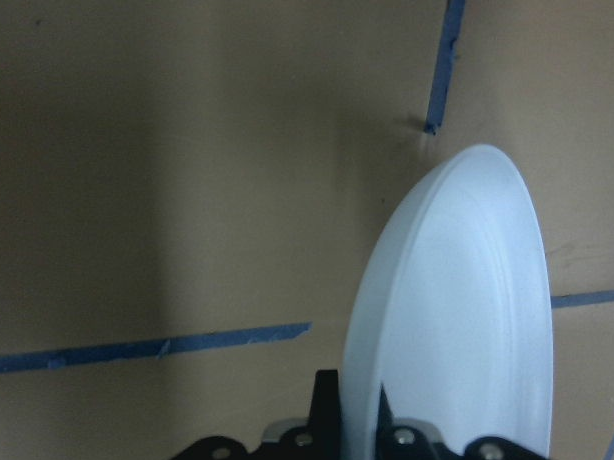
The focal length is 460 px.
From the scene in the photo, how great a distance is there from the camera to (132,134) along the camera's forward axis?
7.94 inches

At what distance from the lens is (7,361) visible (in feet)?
0.727

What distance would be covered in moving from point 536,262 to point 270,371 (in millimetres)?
158

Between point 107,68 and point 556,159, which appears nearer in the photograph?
point 107,68

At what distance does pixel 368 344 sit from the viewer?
125 mm

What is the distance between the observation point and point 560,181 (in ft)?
0.921

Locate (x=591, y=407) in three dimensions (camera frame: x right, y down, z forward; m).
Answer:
(0.235, 0.147, 0.380)

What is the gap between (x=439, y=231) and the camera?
8.08 inches

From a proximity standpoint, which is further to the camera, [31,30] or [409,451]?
[31,30]

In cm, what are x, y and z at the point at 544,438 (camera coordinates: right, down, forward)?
(12.5, 10.9, 24.1)

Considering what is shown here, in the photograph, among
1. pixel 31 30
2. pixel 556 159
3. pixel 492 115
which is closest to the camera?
pixel 31 30

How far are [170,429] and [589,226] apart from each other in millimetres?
289

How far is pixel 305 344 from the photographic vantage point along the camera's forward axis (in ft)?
0.882

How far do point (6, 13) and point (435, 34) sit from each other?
182mm

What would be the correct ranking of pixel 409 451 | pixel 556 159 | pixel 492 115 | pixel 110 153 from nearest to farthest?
pixel 409 451, pixel 110 153, pixel 492 115, pixel 556 159

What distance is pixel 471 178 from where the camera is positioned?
0.207 metres

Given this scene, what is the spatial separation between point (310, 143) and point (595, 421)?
35.7cm

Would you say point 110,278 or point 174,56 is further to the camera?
point 110,278

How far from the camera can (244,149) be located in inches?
8.57

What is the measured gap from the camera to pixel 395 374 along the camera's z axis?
182mm

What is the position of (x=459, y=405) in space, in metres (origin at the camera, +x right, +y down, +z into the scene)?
(0.074, 0.085, 0.223)

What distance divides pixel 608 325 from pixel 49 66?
39.1 centimetres

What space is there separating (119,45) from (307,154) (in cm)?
9.3
